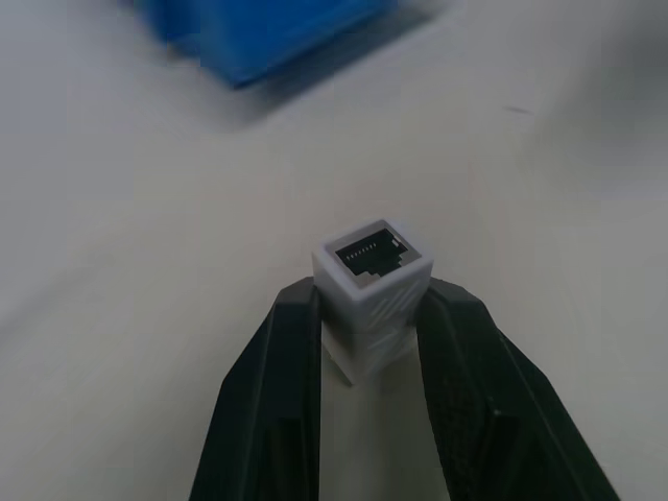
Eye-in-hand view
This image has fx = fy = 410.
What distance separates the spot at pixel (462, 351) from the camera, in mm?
68mm.
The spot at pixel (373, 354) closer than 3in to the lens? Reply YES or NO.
NO.
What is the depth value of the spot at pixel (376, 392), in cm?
10.0cm.
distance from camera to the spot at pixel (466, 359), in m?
0.066m.
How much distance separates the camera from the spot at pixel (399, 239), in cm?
8.6cm.
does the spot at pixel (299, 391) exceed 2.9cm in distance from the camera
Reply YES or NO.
YES.
